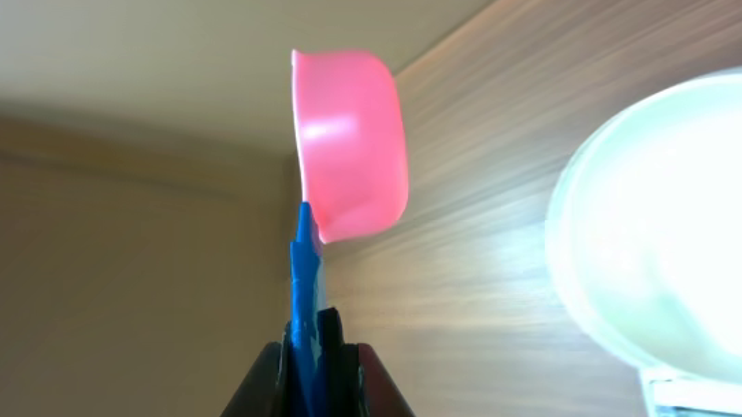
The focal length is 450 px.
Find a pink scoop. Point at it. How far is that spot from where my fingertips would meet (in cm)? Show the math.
Where the fingertips would meet: pixel (320, 365), depth ≈ 9.5 cm
Pink scoop: pixel (345, 99), depth ≈ 13.8 cm
Ahead = object depth − fingertip depth = 13.8 − 9.5 = 4.3 cm
Right of the fingertips ≈ 0.8 cm
Down from the fingertips ≈ -6.7 cm
Total distance = √(ahead² + right² + down²) = √(4.3² + 0.8² + (-6.7)²) = 8.0 cm
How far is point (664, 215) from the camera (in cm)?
30.5
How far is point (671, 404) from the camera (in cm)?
30.2
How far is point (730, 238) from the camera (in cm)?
27.6
